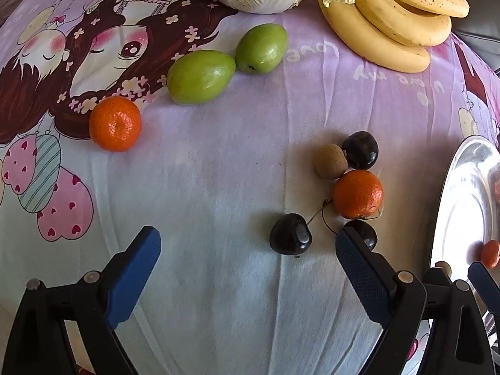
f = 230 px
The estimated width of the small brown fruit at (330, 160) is 0.9 in.
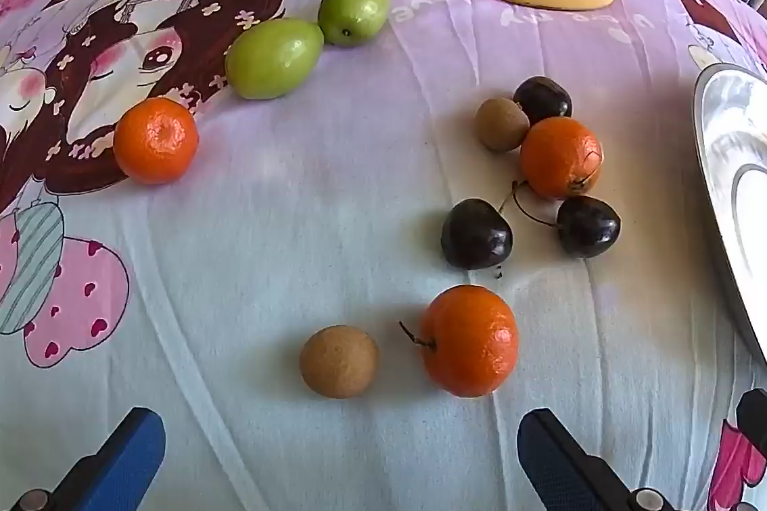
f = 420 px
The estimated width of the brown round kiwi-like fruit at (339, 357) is 1.0 in.
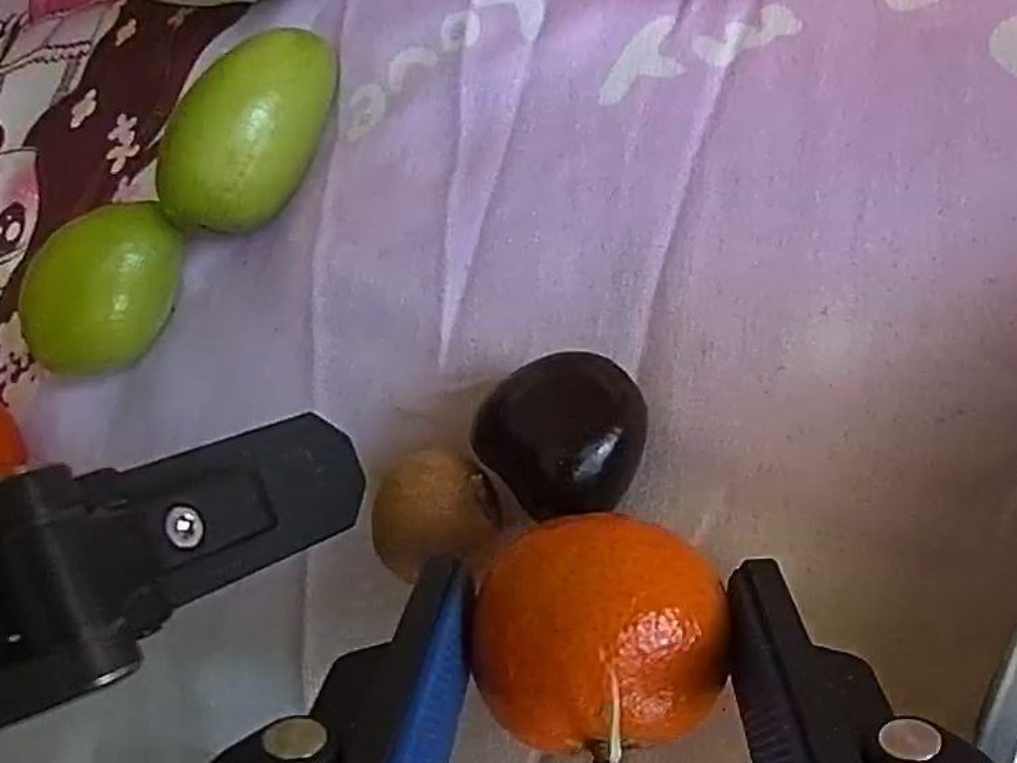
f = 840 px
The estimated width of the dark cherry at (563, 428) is 1.1 in.
